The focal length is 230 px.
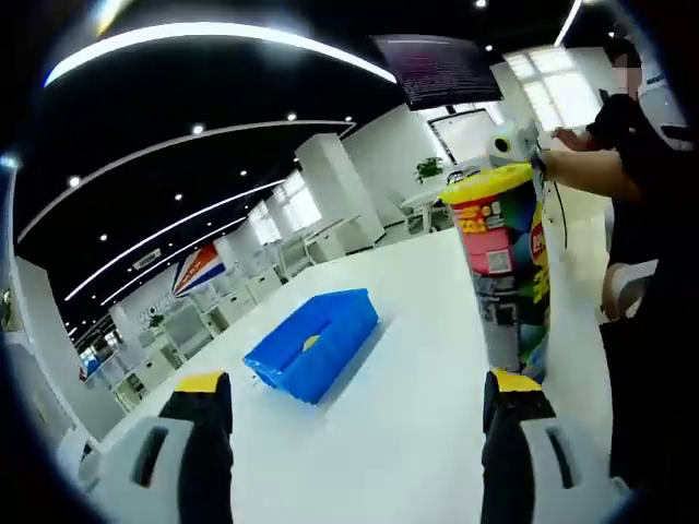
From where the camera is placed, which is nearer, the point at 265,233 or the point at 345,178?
the point at 345,178

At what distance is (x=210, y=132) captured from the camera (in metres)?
2.092

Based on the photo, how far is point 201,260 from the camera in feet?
17.643

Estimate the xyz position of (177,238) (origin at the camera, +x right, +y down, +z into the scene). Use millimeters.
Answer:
(-4820, -730, 4758)

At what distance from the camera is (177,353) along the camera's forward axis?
1.564 metres

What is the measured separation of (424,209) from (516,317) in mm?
2355

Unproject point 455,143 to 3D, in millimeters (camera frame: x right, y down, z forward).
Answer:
(406, -504, 792)

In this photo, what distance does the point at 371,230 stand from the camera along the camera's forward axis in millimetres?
4402

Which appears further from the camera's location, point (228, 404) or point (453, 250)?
point (453, 250)

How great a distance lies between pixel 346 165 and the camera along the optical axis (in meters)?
4.262

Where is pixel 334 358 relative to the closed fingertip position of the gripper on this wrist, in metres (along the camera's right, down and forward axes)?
(-0.034, 0.098, 0.222)

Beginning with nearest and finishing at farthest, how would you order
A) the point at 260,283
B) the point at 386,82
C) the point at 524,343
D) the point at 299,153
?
the point at 524,343
the point at 260,283
the point at 386,82
the point at 299,153

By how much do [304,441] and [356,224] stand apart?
3973 millimetres

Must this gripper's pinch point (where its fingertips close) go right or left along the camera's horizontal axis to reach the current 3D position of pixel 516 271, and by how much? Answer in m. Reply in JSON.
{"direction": "right", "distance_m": 0.105}

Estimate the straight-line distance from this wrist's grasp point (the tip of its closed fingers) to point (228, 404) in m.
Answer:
0.074

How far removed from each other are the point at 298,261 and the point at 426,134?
354.6cm

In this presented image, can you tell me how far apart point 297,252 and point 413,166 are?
10.320ft

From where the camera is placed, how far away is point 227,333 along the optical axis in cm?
84.7

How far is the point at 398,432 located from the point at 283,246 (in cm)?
269.3

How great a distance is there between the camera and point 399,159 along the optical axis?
4.526 meters

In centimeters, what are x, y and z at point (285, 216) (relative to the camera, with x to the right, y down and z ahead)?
(-193.5, -132.3, 591.0)

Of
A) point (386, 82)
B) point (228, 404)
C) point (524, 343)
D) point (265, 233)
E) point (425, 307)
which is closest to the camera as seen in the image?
point (228, 404)

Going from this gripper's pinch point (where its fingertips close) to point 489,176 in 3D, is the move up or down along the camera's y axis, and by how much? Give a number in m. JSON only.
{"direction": "up", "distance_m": 0.105}

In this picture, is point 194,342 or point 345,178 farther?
point 345,178

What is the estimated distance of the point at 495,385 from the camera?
80 mm

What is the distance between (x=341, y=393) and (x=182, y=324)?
2.156 m

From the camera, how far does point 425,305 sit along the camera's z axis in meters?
0.424
